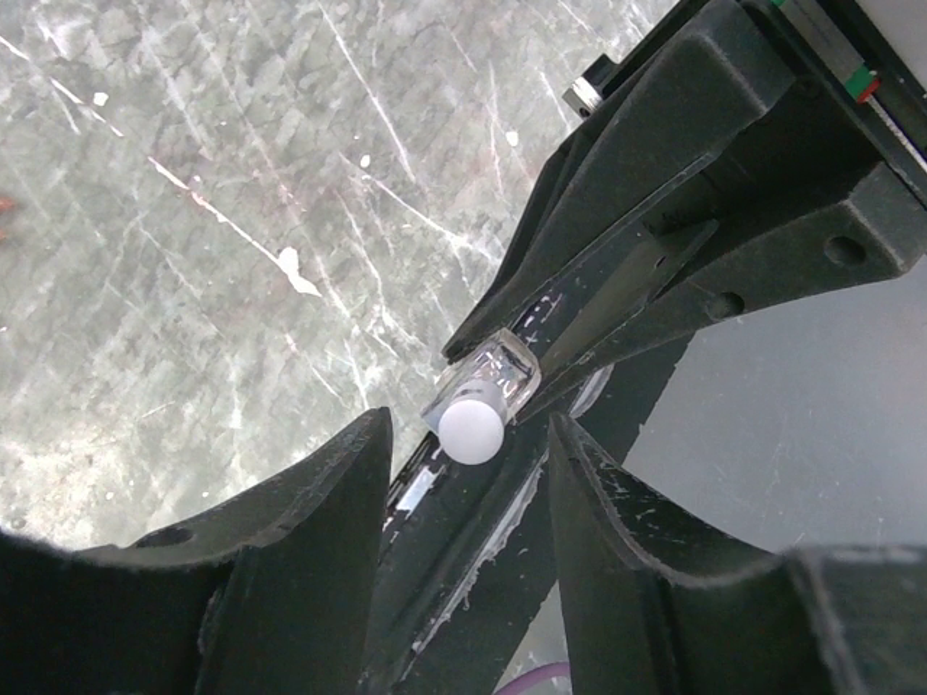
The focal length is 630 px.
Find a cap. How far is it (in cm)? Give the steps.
Location: (471, 430)
Edge pixels: (439, 425), (503, 439)
Size in pixels = √((503 - 439)² + (439 - 425)²) = 66 px
Physical size ≈ 1.5 cm
Distance from the camera = focal length × physical size / size in pixels = 630 × 1.5 / 66 = 14.3 cm
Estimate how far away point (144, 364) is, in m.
0.326
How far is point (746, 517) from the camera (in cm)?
48.2
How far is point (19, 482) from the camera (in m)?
0.299
